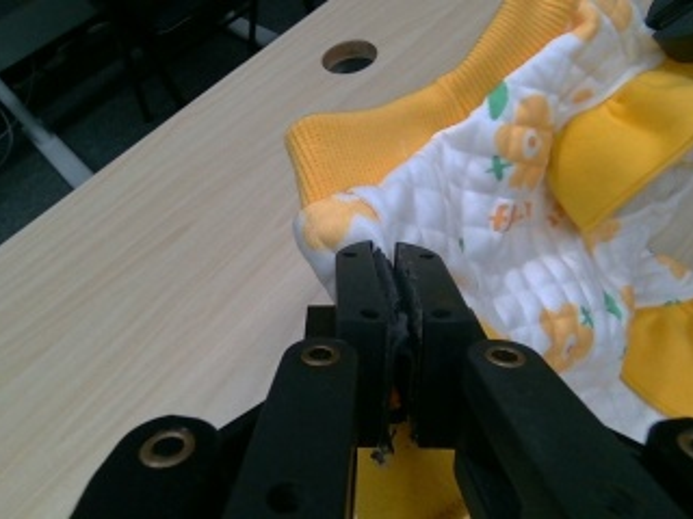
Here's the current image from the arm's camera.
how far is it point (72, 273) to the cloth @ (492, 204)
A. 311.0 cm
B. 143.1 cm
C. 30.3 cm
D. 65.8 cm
C. 30.3 cm
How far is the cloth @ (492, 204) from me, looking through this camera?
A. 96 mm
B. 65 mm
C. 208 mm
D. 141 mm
D. 141 mm
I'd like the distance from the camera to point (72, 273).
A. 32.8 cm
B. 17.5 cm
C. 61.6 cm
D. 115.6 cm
A. 32.8 cm
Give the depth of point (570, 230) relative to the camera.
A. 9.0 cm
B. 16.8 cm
B. 16.8 cm
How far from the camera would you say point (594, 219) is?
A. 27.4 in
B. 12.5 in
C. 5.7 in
C. 5.7 in
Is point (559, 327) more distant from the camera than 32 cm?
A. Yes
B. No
B. No
